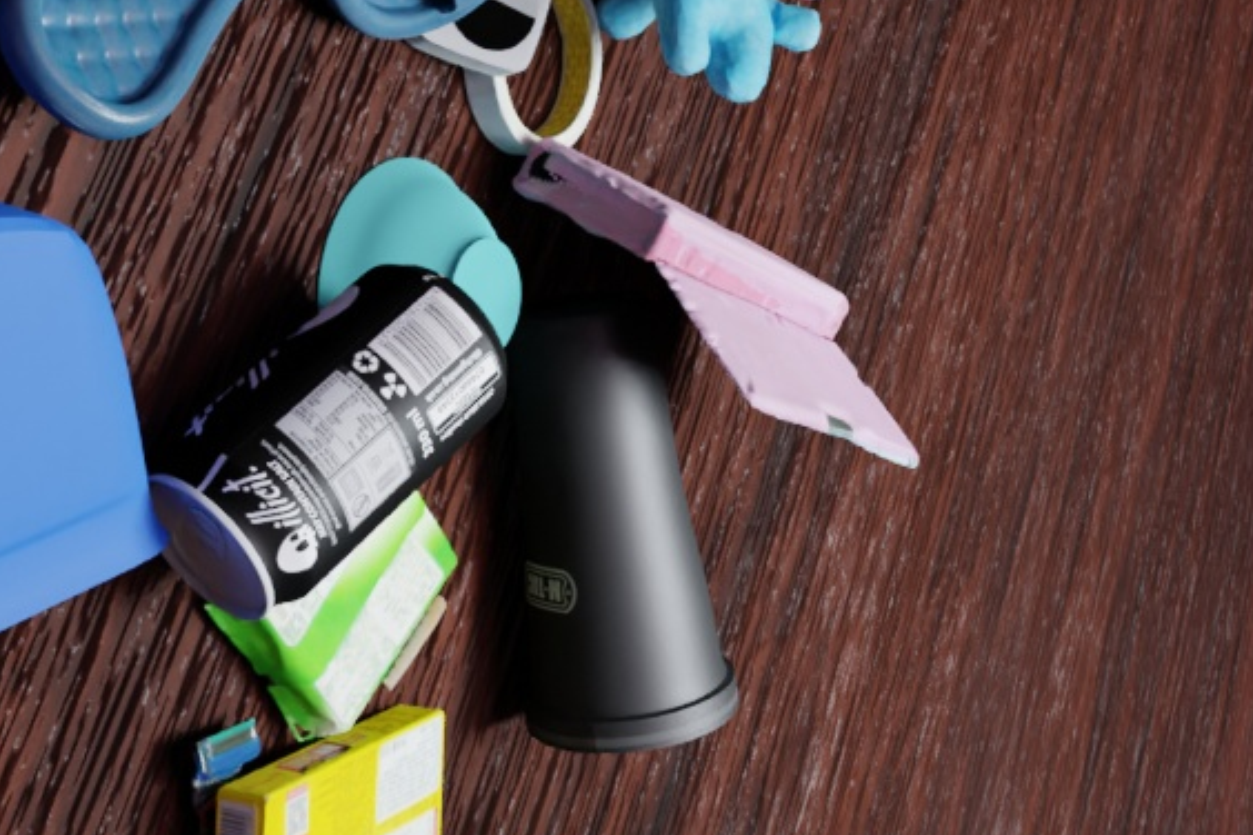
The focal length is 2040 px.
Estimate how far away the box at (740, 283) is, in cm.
101.0
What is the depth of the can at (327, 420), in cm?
81.2
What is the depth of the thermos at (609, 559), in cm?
99.2
